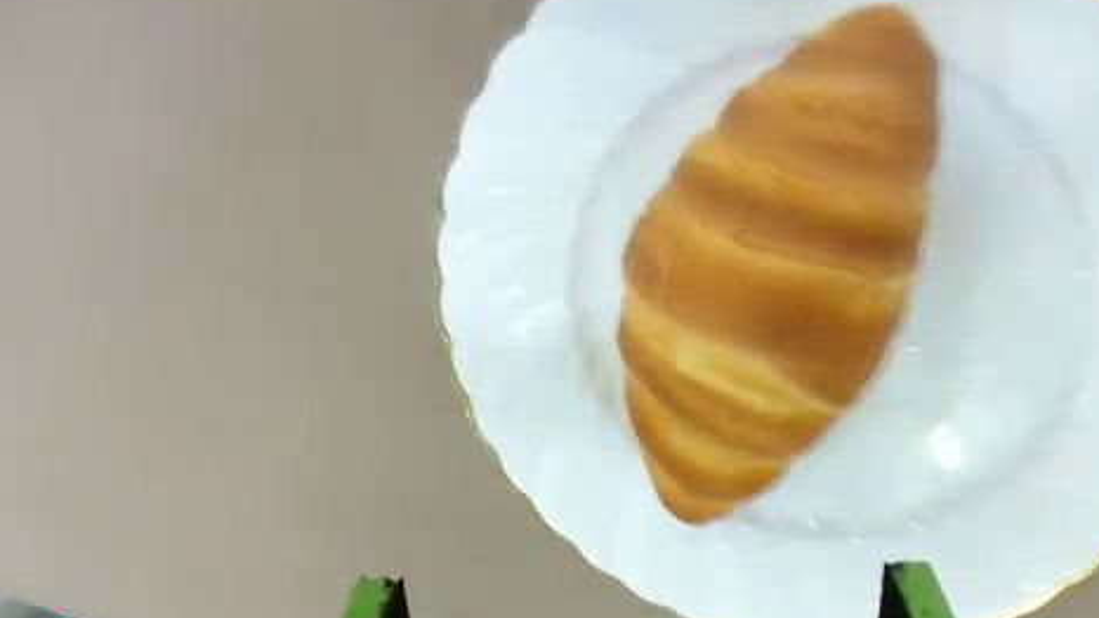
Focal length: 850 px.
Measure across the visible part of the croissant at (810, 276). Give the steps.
Physical size ≈ 6.4 cm
Endpoints: (668, 182), (892, 331)
Size in pixels = √((892 - 668)² + (331 - 182)²) = 269 px
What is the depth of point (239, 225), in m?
0.271
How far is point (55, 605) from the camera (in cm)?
42.2
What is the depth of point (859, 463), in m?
0.237
